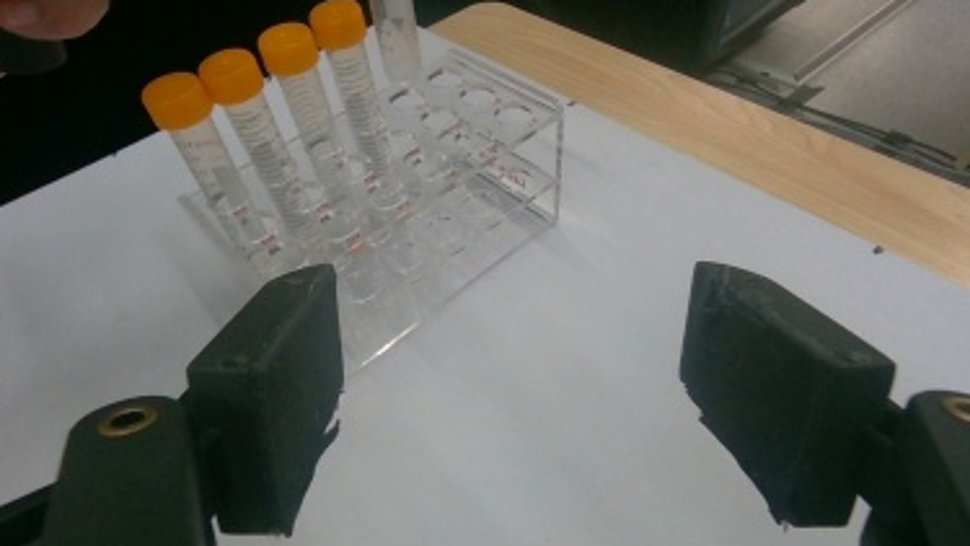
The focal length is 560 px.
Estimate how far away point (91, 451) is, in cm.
6.2
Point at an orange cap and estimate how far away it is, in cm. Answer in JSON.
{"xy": [177, 104], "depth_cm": 19.4}
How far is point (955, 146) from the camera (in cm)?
132.1
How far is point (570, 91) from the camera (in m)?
0.42
